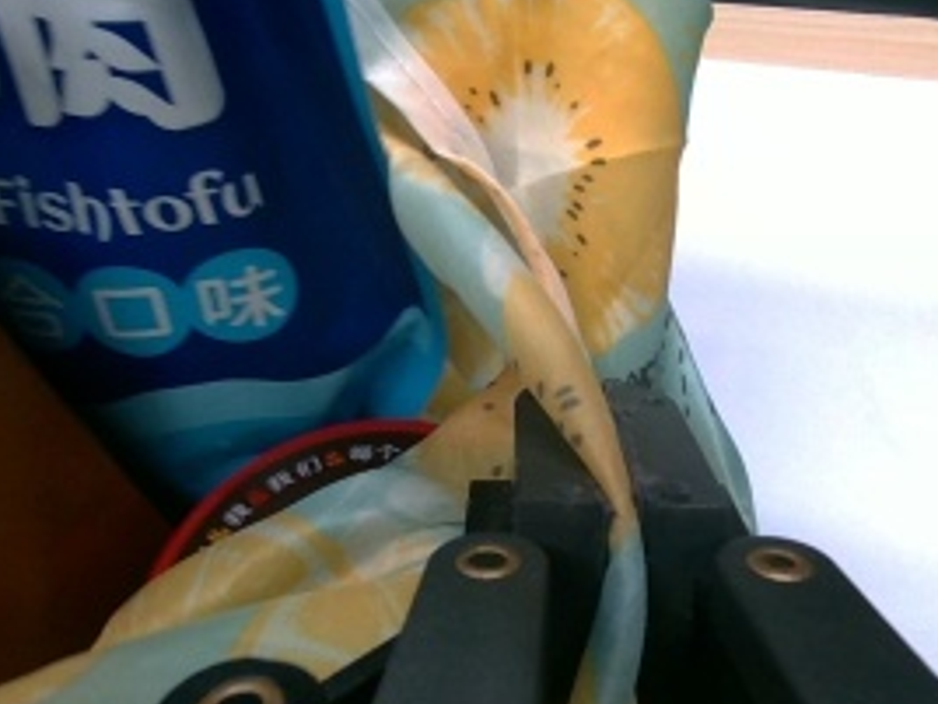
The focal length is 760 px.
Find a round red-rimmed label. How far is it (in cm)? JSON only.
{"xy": [313, 478], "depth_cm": 12.4}
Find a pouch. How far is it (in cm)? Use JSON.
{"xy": [138, 204], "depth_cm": 9.6}
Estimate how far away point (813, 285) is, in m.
0.24
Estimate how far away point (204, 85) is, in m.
0.09
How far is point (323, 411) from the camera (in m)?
0.13
